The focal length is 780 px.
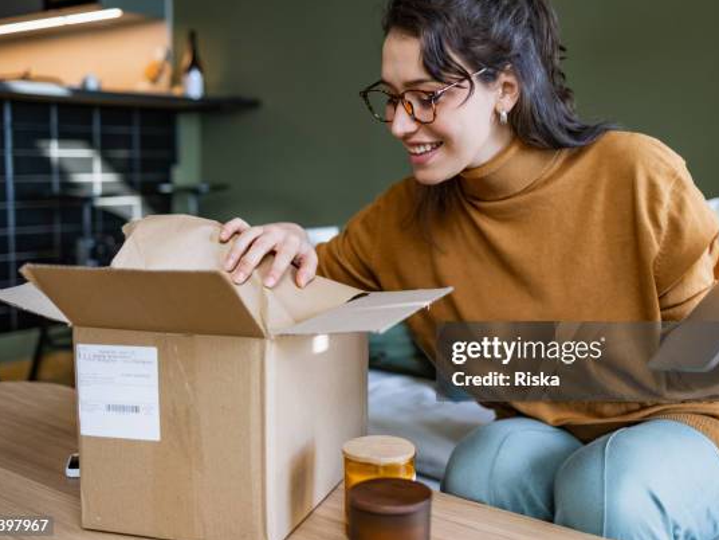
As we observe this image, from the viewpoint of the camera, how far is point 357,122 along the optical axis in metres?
3.25

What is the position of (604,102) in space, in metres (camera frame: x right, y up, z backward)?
(0.79, 0.54, -2.52)

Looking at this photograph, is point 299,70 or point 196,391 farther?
point 299,70

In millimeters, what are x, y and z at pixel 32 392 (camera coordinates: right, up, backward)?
(-559, -210, -1344)

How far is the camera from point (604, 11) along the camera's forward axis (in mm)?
2472

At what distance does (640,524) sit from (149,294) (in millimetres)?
653

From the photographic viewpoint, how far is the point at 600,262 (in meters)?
1.20

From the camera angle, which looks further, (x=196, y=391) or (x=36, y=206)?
(x=36, y=206)

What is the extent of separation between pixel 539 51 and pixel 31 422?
0.97m

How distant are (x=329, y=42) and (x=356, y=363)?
261 centimetres

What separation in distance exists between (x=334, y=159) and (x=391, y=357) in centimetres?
150

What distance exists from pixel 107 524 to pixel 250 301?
270 millimetres

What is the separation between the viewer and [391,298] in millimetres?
864

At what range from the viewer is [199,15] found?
3.82 m

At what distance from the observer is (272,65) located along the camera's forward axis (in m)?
3.55

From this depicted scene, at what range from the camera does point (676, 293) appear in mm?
1173

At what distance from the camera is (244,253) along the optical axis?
0.90 metres

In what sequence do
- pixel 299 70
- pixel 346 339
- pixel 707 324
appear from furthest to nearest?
pixel 299 70
pixel 707 324
pixel 346 339

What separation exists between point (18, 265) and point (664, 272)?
10.0 ft

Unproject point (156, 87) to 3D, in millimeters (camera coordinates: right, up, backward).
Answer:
(-1022, 914, -3945)

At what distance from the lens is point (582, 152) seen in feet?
4.05

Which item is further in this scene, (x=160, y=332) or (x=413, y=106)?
(x=413, y=106)

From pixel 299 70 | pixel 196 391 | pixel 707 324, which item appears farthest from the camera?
pixel 299 70
